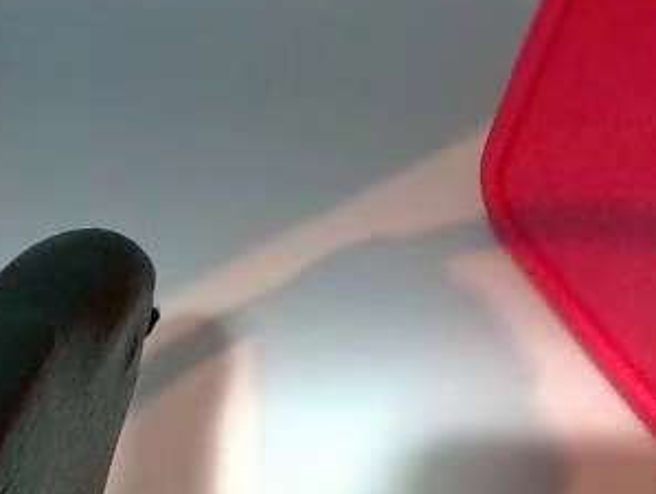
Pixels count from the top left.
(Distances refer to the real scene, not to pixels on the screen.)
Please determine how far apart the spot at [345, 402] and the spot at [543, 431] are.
Just about 0.030m.
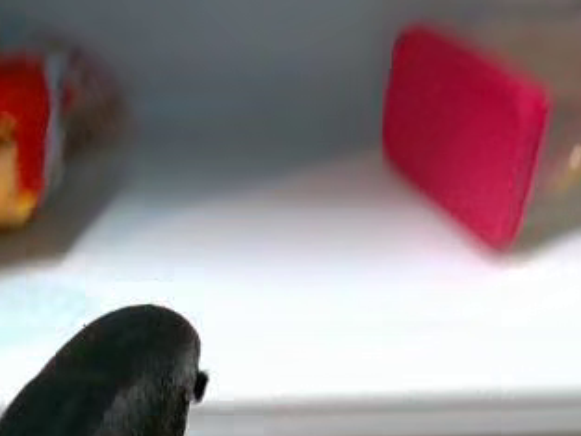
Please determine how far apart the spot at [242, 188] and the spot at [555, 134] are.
Just about 0.139m.
